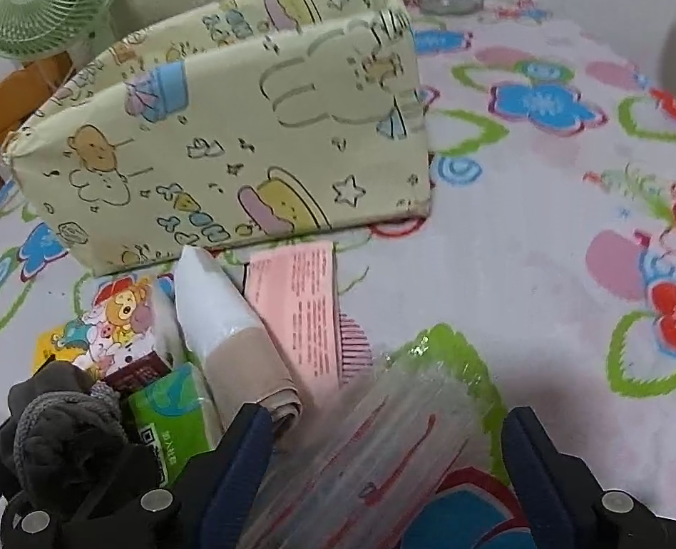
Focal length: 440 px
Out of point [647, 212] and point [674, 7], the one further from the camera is point [674, 7].
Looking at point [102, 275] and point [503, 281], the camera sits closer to point [503, 281].
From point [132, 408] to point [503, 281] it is 14.9 cm.
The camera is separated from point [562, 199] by 19.3 cm.
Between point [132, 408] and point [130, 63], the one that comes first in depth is point [132, 408].
